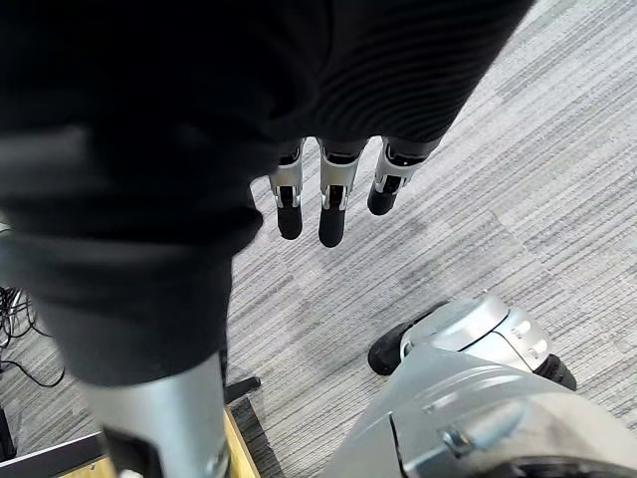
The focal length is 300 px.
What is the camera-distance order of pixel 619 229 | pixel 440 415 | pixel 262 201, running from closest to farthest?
pixel 440 415 → pixel 619 229 → pixel 262 201

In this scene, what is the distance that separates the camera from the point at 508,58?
512mm

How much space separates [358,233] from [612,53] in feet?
1.616

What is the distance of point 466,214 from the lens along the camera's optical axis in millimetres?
499

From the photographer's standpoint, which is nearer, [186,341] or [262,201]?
[186,341]

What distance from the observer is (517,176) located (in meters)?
0.481

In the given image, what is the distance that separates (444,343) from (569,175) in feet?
1.366

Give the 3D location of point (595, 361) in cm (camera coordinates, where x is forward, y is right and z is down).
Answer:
(41.4, 40.4, 15.6)

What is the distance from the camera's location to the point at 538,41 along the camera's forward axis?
498 millimetres

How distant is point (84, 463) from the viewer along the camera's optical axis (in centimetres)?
29.9

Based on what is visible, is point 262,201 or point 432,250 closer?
point 432,250

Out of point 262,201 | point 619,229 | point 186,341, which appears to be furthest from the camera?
point 262,201

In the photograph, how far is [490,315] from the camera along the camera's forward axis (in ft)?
0.752

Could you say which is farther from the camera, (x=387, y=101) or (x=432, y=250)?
(x=432, y=250)

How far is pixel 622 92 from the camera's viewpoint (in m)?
0.444

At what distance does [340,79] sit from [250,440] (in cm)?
65.9

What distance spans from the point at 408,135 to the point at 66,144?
0.083 meters

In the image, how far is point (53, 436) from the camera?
0.736m

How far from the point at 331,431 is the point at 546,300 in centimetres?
40.5

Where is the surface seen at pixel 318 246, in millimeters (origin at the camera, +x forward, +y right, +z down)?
(580, 16, -10)

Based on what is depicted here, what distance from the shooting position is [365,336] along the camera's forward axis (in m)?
0.525

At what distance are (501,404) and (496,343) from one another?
0.177m

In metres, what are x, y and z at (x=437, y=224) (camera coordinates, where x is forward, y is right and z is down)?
(0.511, 0.219, -0.046)
